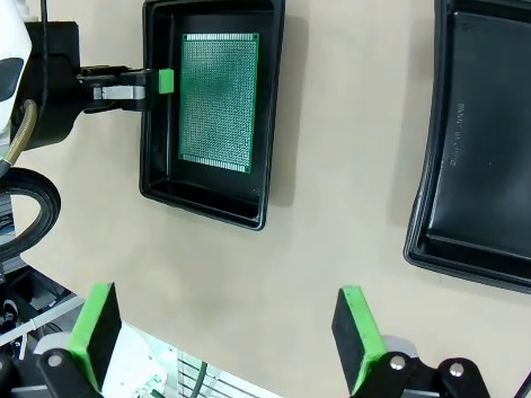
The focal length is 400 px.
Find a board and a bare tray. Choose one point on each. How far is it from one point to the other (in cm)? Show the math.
Board: pixel (219, 103), depth ≈ 35.3 cm
Bare tray: pixel (504, 149), depth ≈ 23.0 cm
Offset across the image ≈ 20.3 cm
Depth offset = 35.3 − 23.0 = 12.3 cm
Total distance = √(offset across the image² + depth offset²) = √(20.3² + 12.3²) = 23.7 cm
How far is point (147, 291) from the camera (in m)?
0.466
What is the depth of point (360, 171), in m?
0.296
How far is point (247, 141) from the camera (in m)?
0.344
